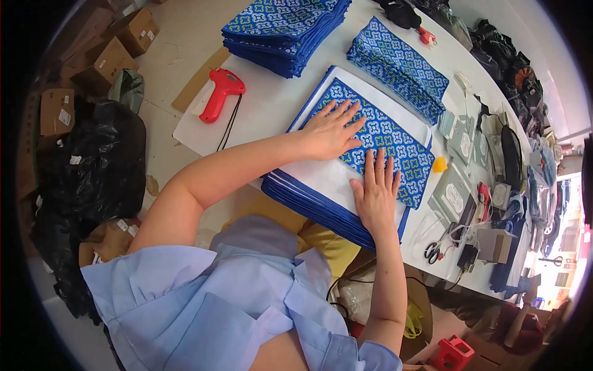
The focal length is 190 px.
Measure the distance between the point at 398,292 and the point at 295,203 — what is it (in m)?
0.26

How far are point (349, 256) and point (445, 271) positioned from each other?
1.057 feet

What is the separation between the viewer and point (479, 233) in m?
0.44

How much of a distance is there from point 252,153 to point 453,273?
2.133ft

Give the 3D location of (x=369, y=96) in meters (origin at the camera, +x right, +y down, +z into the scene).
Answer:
(0.143, -0.189, 0.378)

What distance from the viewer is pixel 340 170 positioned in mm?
347

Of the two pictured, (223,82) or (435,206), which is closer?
(223,82)

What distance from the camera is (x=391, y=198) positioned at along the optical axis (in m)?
0.34

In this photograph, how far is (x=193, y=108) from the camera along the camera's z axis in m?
0.33

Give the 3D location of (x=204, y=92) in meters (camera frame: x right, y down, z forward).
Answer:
(-0.219, -0.191, 0.336)

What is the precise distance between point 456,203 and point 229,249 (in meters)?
0.61

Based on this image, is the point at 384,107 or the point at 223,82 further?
the point at 384,107

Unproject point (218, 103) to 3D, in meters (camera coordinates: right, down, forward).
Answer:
(-0.177, -0.158, 0.335)

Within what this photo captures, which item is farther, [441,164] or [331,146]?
[441,164]

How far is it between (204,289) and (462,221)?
62.4 centimetres

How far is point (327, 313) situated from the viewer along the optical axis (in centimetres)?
23.1

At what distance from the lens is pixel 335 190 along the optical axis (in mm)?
345

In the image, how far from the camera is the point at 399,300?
0.891 feet

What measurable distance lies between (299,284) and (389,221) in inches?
7.29

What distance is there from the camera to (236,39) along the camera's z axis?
25.4 centimetres

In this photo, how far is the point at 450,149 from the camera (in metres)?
0.43
